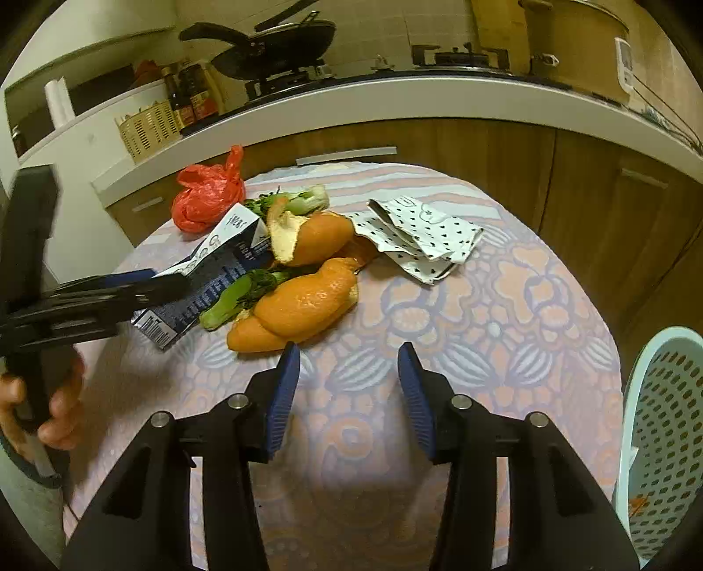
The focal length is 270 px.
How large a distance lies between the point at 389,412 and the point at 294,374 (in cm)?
5.2

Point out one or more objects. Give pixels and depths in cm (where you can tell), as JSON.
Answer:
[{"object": "pale blue perforated basket", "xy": [659, 431]}, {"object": "kitchen counter", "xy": [396, 97], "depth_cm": 26.0}, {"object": "carton", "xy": [211, 268], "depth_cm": 17.2}, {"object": "orange peels", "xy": [303, 303], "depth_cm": 14.4}, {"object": "patterned tablecloth", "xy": [505, 316], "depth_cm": 14.6}]

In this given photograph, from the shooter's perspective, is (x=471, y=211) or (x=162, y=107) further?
(x=162, y=107)

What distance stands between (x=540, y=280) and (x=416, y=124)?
0.798 ft

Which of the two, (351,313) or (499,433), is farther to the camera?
(351,313)

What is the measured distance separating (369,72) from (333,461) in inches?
36.62

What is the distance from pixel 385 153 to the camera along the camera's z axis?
323 millimetres

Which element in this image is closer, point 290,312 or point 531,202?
point 290,312

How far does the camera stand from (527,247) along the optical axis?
180mm

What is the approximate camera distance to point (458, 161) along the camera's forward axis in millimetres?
315

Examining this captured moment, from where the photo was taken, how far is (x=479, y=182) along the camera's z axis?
32.9 centimetres

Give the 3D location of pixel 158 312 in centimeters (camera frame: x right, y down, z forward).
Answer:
(-14.1, 2.0, 16.2)

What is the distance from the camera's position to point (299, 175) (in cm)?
32.4

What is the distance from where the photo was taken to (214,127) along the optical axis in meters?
0.318

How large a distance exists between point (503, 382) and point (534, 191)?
326mm

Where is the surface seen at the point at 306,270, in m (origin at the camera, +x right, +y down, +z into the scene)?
(-0.030, -0.010, 0.178)

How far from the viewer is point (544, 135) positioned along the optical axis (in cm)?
24.5

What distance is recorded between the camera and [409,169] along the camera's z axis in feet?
0.920
